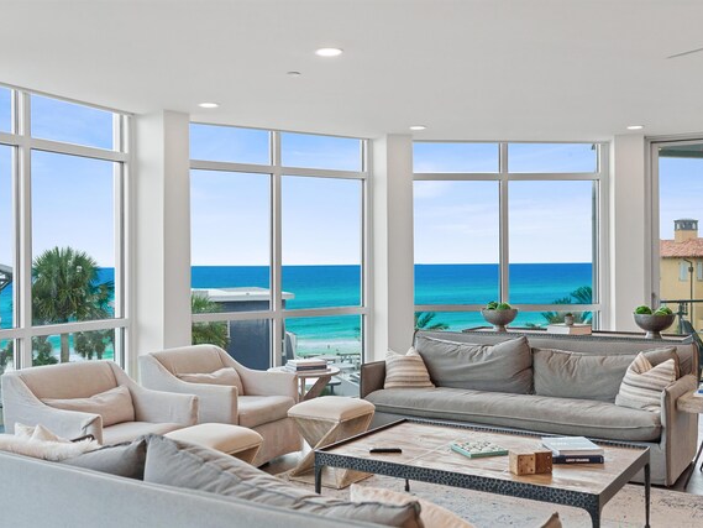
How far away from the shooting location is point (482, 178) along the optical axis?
7.72m

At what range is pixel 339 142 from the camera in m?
7.42

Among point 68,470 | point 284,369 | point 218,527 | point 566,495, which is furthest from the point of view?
point 284,369

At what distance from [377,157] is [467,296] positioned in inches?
68.6

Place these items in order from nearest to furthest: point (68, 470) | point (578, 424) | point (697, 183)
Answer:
point (68, 470)
point (578, 424)
point (697, 183)

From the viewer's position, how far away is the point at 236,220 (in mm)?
6876

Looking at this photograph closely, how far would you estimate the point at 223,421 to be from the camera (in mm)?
4582

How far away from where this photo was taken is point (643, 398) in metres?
4.49

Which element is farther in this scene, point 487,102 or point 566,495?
point 487,102

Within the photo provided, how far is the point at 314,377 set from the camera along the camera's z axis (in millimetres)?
5501

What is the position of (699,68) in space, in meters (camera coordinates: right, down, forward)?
(2.25, -1.26, 4.76)

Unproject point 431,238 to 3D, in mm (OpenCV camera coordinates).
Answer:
(840, -272, 7727)

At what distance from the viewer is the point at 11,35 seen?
13.1 ft

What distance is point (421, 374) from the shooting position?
5.52m

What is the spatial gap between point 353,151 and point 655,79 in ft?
10.5

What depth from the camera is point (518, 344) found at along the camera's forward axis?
17.5 feet

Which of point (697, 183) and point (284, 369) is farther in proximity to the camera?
point (697, 183)

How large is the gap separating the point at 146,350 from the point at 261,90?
237 centimetres

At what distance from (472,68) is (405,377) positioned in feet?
7.40

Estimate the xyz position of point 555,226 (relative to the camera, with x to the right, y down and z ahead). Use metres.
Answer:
(2.15, -0.39, 7.78)

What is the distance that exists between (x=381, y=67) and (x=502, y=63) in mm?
758

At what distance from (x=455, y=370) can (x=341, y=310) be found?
2121 mm

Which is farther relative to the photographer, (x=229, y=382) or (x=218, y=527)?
(x=229, y=382)
